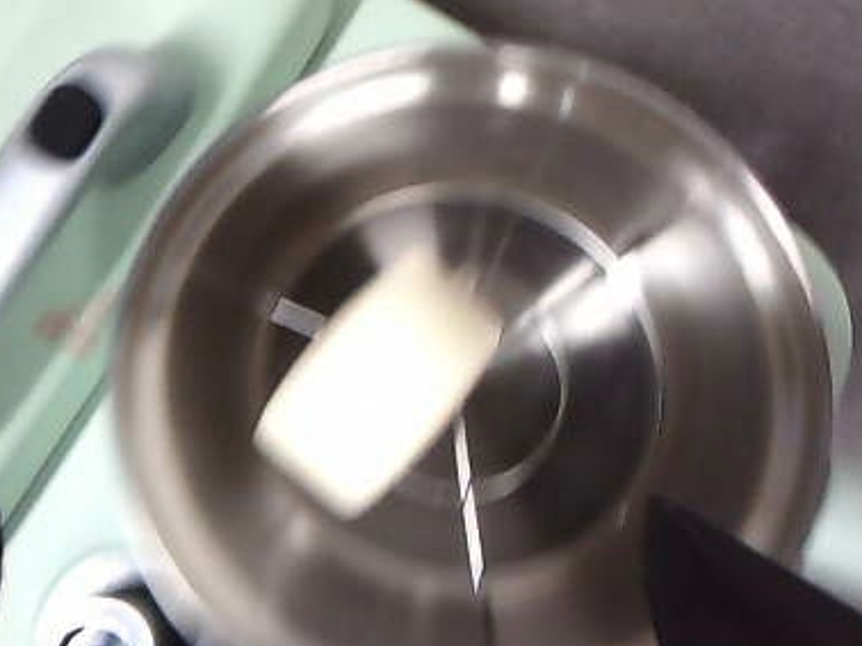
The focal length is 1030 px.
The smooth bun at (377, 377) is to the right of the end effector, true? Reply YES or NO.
YES.
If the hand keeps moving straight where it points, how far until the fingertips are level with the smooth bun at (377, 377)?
104 millimeters.
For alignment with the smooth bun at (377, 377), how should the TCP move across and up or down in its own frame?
Right 12 millimeters / down 30 millimeters.
